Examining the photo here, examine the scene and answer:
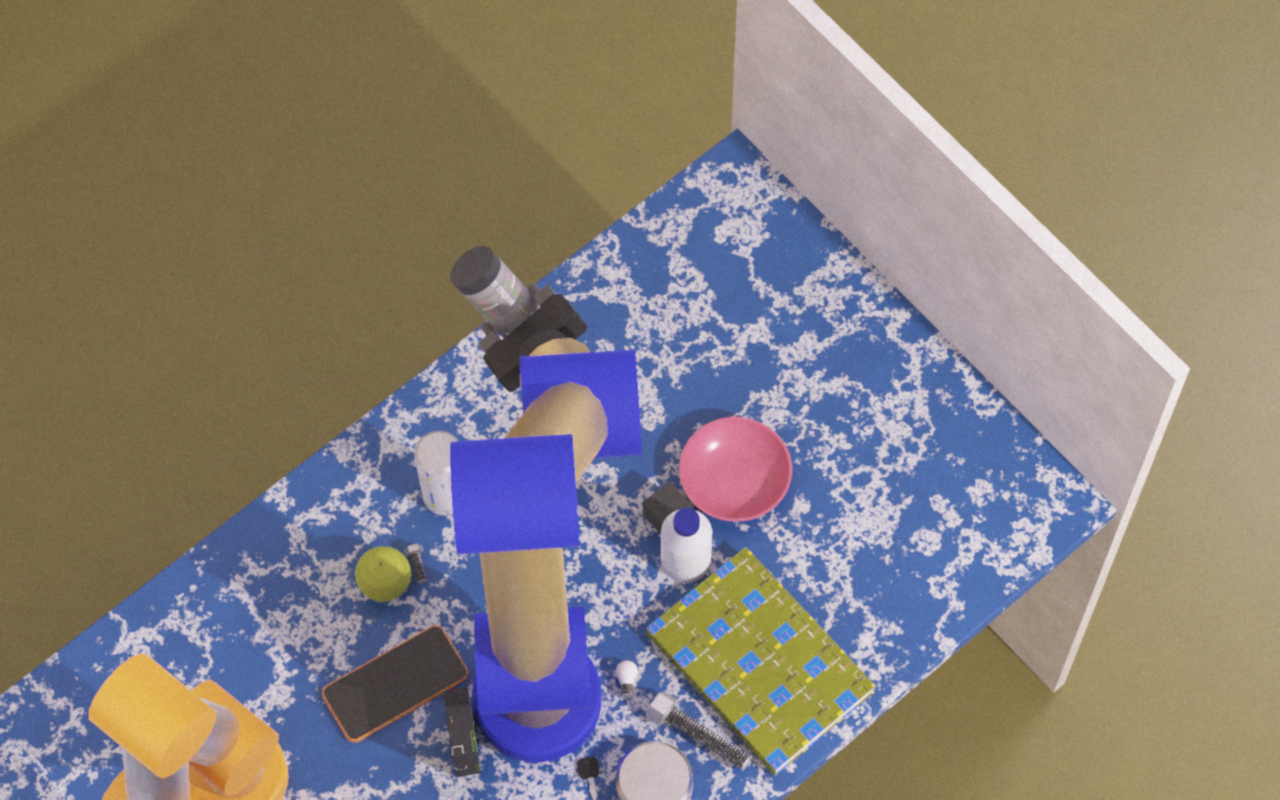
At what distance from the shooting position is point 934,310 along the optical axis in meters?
3.504

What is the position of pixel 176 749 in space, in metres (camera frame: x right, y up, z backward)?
(-0.456, -0.344, -2.938)

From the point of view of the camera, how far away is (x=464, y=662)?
337.3cm

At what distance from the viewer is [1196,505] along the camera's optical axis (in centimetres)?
415.4

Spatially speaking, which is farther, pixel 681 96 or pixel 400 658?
pixel 681 96

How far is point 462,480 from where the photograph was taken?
2853mm

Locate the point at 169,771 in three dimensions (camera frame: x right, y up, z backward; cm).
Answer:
(-46.7, -36.9, -296.1)

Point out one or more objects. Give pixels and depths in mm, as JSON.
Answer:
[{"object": "bowl", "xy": [735, 469], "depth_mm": 3460}, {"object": "box", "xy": [461, 732], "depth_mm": 3250}]

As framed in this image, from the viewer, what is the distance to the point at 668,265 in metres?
3.570

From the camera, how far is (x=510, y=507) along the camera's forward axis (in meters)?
2.852

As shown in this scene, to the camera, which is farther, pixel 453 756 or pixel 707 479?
pixel 707 479

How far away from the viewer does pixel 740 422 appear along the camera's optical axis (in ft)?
11.352

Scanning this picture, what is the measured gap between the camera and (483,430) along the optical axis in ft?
11.437

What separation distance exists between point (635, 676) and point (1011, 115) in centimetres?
139.4

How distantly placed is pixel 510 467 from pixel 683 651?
566 mm

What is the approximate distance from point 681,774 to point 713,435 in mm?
414

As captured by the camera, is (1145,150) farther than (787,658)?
Yes

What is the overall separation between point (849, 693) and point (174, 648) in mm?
764
